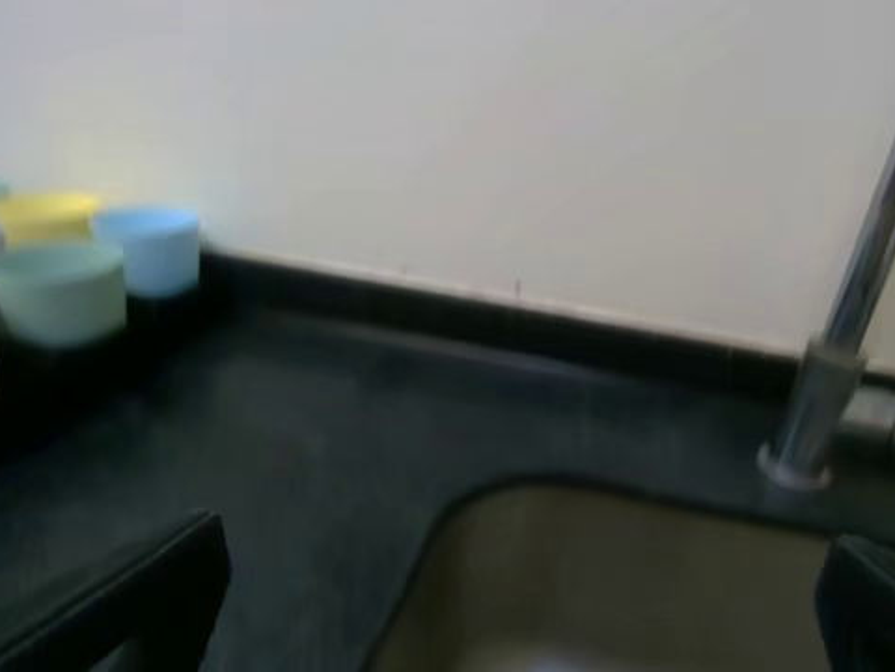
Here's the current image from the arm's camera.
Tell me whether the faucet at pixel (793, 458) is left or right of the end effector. Right!
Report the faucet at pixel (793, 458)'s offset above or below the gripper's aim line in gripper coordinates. The gripper's vertical error to the faucet at pixel (793, 458), expressed in its own frame, is 19.8 cm down.
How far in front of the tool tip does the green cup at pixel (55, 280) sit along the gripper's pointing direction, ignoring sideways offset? Close to 28.3 cm.
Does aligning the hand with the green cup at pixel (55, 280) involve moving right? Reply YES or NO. NO
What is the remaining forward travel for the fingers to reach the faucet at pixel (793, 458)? Approx. 26.5 cm.
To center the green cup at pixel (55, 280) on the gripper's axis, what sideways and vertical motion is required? Move the gripper 30.7 cm left and 7.7 cm down.
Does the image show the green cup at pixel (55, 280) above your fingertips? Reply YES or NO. YES.
